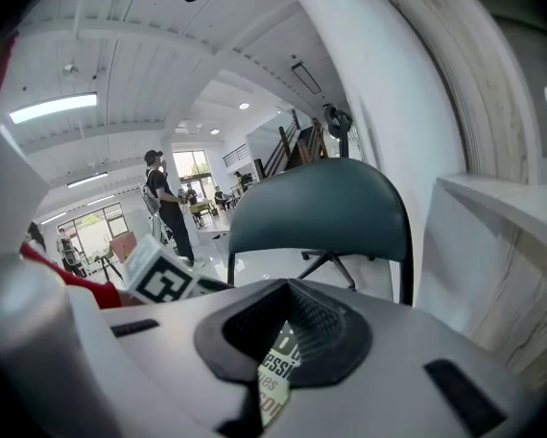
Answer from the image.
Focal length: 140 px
Input: Camera-to-point at (328, 166) range?
Output: Maybe 0.259 meters.
Input: how far is it the point at (297, 194) to the point at (313, 168)
Output: Close to 0.064 meters.
Input: Estimate the camera's range to the point at (343, 145).
Output: I'd say 0.667 meters.
Input: Which has the lower depth value, the point at (388, 174) or the point at (364, 271)?
Output: That would be the point at (388, 174).
Input: Find the distance between the point at (303, 179) and the camera.
Output: Estimated at 0.293 meters.
